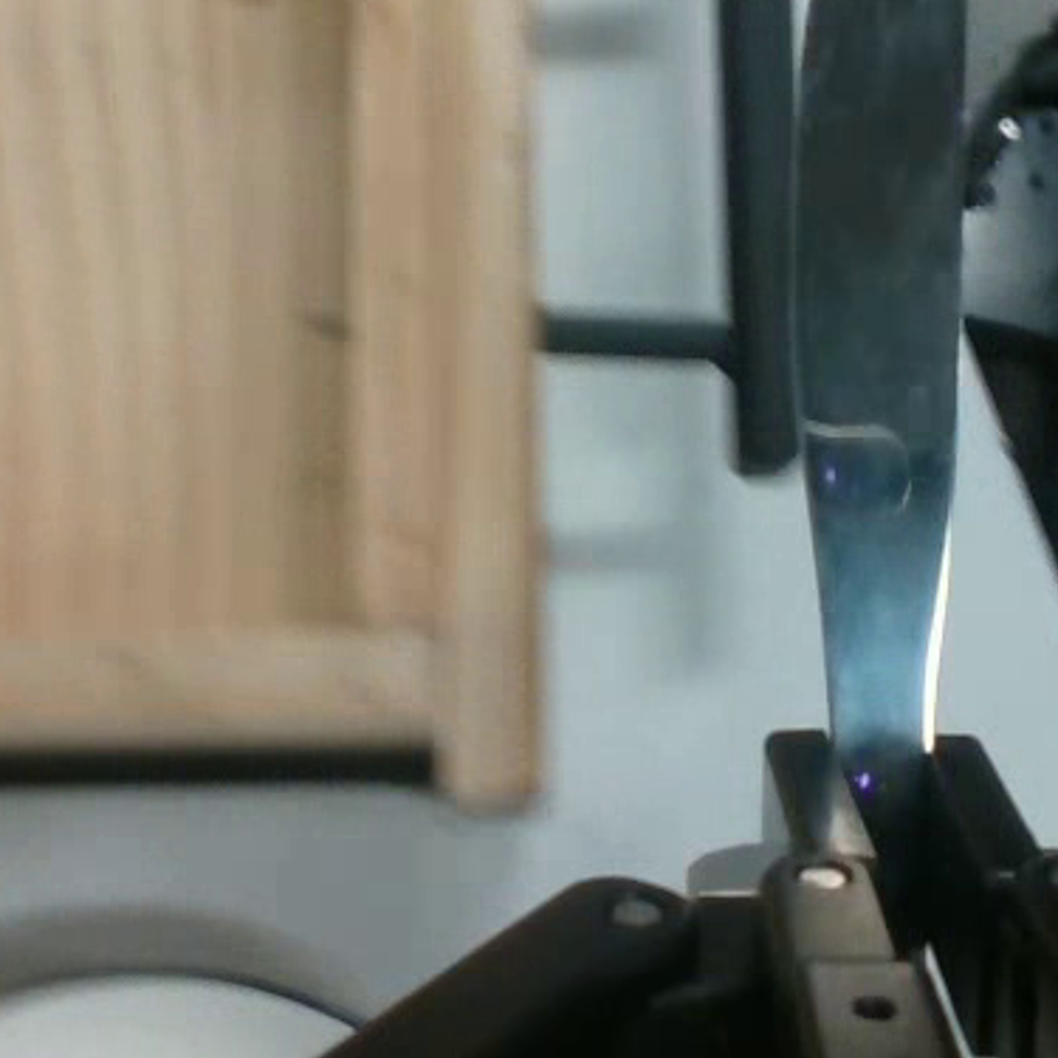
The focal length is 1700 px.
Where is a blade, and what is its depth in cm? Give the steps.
Pixel: (878, 218)
Edges: (799, 361), (955, 361)
Size in pixels = 955 - 799 = 156 px
Actual size ≈ 1.6 cm
Distance = focal length · actual size / size in pixels = 1700 · 1.6 / 156 = 17.4 cm
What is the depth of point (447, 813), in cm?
35.9
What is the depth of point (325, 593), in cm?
35.6
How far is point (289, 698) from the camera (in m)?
0.255
